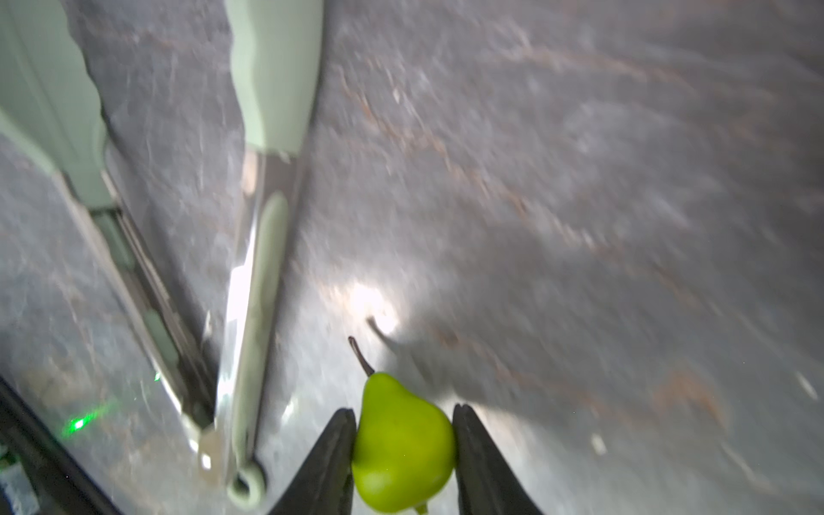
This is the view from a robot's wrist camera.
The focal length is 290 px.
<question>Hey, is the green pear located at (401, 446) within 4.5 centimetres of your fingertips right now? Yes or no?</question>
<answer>Yes</answer>
